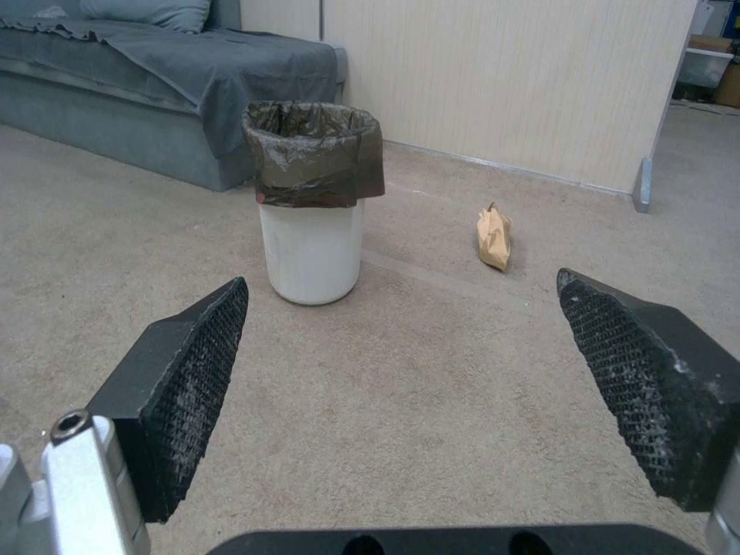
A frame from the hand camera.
Between the surface at x=618, y=77 and the surface at x=684, y=132, the distance is 147.4 cm.
Of the surface at x=507, y=344 and the surface at x=684, y=132, the one sitting further away is the surface at x=684, y=132.
The scene depth at the surface at x=682, y=163 is 169.3 cm.
The distance between the lens and the surface at x=618, y=77 is 121.9 cm.
